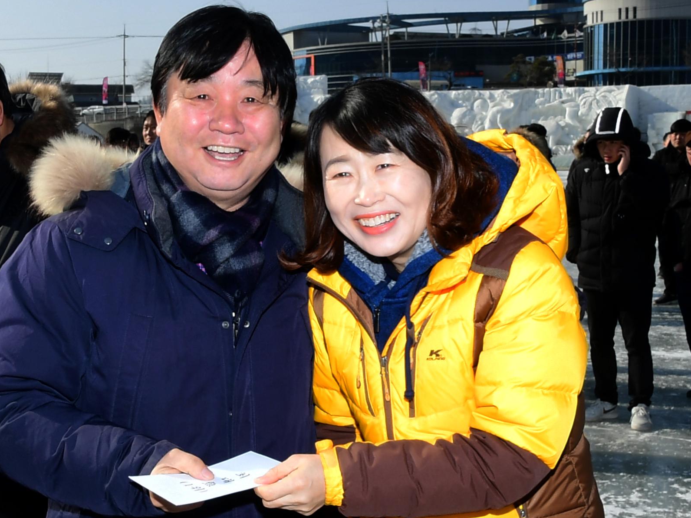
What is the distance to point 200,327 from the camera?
1.56 meters

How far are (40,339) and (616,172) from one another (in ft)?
16.5

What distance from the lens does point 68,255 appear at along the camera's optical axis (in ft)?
5.06

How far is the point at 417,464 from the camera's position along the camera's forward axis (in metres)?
1.53

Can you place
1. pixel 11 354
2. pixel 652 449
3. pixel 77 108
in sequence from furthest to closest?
pixel 652 449 > pixel 77 108 > pixel 11 354

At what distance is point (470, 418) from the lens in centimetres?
163

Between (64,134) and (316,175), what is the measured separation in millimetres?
773

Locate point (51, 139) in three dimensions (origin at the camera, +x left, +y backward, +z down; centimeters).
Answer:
(65, -223, -26)

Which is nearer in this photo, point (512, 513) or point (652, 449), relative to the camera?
point (512, 513)

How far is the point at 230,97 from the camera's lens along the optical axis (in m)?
1.61

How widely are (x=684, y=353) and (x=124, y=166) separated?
268 inches

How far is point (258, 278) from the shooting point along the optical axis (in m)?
1.66

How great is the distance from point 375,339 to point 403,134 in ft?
1.11

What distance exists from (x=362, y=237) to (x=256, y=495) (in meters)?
0.44

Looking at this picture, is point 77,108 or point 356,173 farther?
point 77,108

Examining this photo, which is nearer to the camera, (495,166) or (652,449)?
(495,166)

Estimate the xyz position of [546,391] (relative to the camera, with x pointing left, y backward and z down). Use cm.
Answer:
(-30, -156, 20)

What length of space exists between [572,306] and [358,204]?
376 mm

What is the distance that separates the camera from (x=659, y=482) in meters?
4.88

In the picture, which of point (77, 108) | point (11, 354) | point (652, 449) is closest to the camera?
point (11, 354)

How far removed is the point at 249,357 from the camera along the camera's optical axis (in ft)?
5.26

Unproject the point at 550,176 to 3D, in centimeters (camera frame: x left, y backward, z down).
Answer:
(-34, -170, -14)

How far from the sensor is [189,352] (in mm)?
1541
